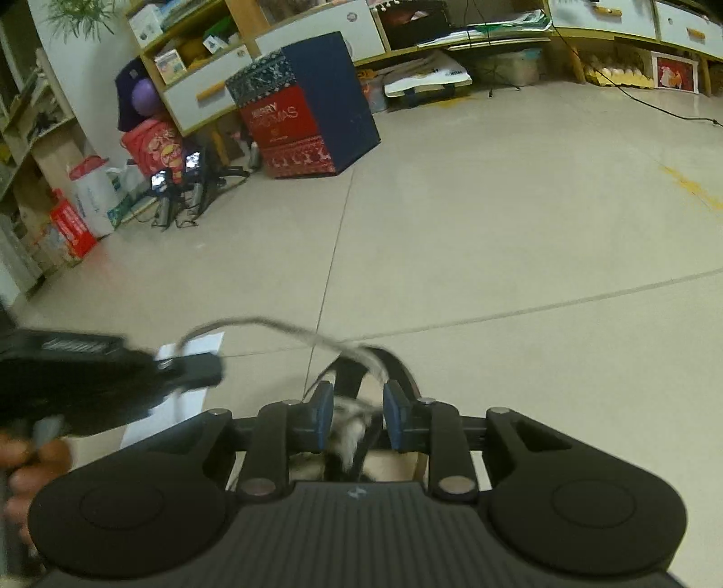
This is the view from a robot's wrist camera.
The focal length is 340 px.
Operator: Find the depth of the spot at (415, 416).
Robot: The spot at (415, 416) lies at roughly 96 mm from the camera.
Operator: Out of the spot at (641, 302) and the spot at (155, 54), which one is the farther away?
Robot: Of the spot at (641, 302) and the spot at (155, 54), the one farther from the camera is the spot at (155, 54).
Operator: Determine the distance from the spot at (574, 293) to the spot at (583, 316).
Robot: The spot at (583, 316) lies at a distance from the spot at (574, 293) of about 30 mm.
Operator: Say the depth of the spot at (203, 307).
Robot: The photo places the spot at (203, 307) at a depth of 479 mm.
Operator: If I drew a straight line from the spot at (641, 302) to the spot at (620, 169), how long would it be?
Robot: The straight-line distance between the spot at (641, 302) and the spot at (620, 169) is 306 mm.
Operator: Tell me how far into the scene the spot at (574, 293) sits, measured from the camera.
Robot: The spot at (574, 293) sits 278 mm from the camera.
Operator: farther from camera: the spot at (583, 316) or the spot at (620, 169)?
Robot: Depth comparison of the spot at (583, 316) and the spot at (620, 169): the farther is the spot at (620, 169).
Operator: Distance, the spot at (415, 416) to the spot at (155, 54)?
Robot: Going straight from the spot at (415, 416) to the spot at (155, 54) covers 1357 mm.
